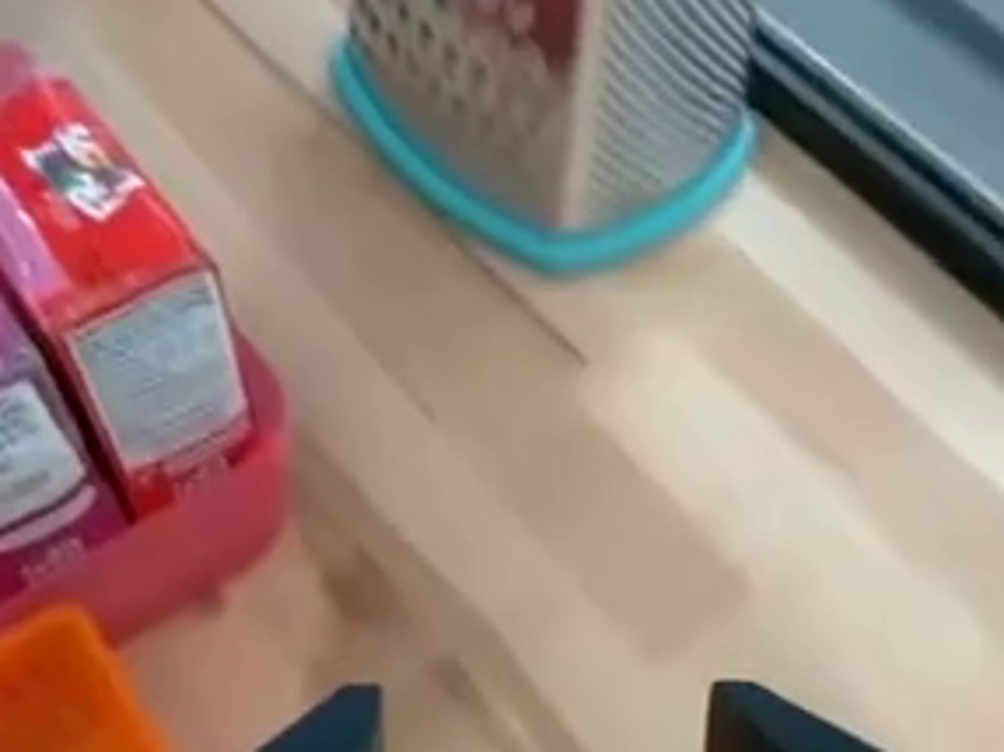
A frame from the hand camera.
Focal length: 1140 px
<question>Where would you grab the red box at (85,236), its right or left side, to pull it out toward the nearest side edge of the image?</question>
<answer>Left</answer>
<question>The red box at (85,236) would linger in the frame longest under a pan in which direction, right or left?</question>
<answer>Left</answer>
